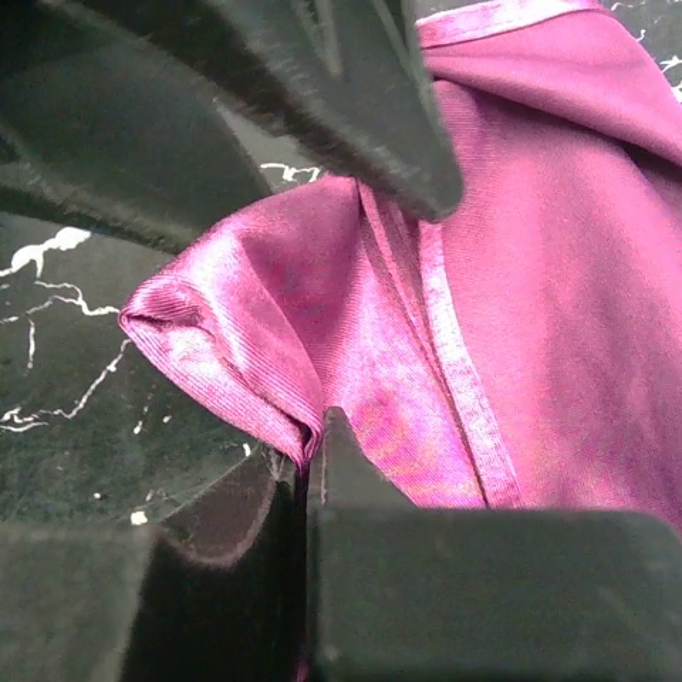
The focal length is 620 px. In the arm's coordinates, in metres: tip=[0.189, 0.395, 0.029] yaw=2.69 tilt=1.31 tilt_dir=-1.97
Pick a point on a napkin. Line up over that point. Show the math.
Napkin: at (577, 313)
Going straight down, the gripper lands at: (309, 420)
Error right in the image ≈ 0.066 m
Error up in the image ≈ 0.021 m
Image right, in the arm's axes = (cos(yaw), sin(yaw)) = (cos(2.69), sin(2.69)) = (-0.900, 0.436)
Image up, in the arm's axes = (-sin(yaw), cos(yaw)) = (-0.436, -0.900)
Move = error right · image right + error up · image up = 0.066 · (-0.900, 0.436) + 0.021 · (-0.436, -0.900) = (-0.069, 0.010) m
New position = tip + move = (0.189, 0.395) + (-0.069, 0.010) = (0.120, 0.405) m
Length of the move = √((-0.069)² + 0.010²) = 0.070 m
Lined up before moving (within 0.02 m)? 0.070 ≥ 0.02, so no
